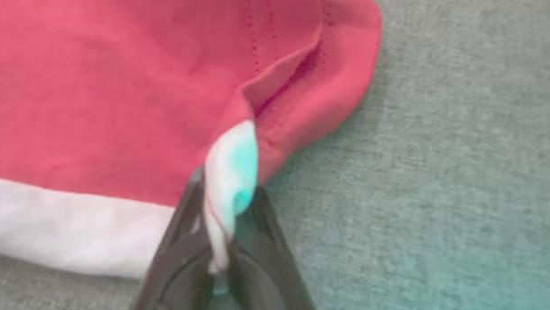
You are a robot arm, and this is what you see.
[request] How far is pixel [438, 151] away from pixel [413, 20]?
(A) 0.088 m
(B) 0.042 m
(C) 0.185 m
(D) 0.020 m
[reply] B
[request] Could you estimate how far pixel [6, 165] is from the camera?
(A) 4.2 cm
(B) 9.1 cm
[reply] B
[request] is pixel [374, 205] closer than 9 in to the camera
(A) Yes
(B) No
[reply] A
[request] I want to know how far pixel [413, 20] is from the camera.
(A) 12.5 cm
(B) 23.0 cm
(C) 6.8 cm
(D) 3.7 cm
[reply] A
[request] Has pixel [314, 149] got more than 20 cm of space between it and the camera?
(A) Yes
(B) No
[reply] B
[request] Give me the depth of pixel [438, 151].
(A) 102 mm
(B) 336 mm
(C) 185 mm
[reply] A
